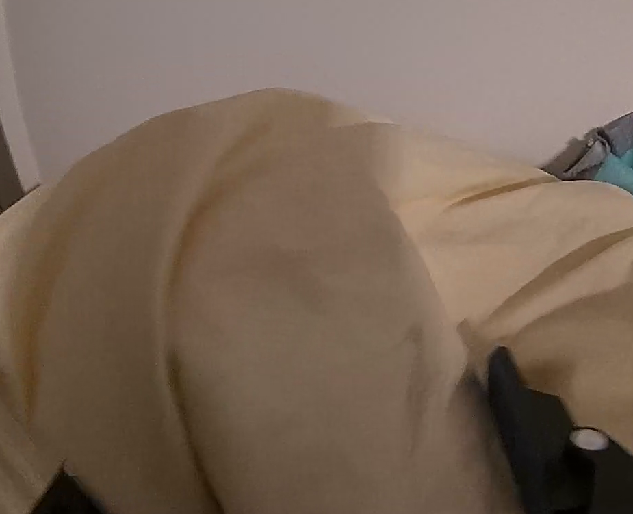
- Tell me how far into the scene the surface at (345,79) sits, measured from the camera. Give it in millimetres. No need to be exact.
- Judging by eye, the surface at (345,79) is 270 mm from the camera.
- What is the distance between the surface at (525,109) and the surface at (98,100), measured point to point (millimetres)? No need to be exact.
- The straight-line distance between the surface at (525,109) and the surface at (98,100) is 509 mm.
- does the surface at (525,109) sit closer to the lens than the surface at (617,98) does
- No.
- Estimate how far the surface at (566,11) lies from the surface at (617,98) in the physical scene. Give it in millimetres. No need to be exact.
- In the real scene, the surface at (617,98) and the surface at (566,11) are separated by 56 mm, point to point.
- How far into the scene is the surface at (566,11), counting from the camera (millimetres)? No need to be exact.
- The surface at (566,11) appears at a camera distance of 161 mm.
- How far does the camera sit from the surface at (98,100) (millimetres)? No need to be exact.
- The camera is separated from the surface at (98,100) by 481 mm.
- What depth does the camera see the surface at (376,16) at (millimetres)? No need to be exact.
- In this image, the depth of the surface at (376,16) is roughly 227 mm.
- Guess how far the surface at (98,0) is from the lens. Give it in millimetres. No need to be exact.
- Judging by eye, the surface at (98,0) is 362 mm from the camera.
